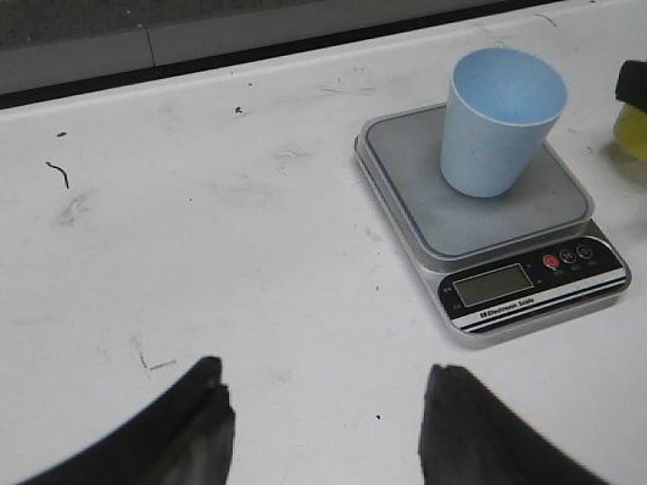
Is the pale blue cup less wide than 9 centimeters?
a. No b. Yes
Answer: b.
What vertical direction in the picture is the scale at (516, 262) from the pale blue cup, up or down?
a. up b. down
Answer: b.
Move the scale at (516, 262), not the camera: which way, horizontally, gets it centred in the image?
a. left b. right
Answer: a.
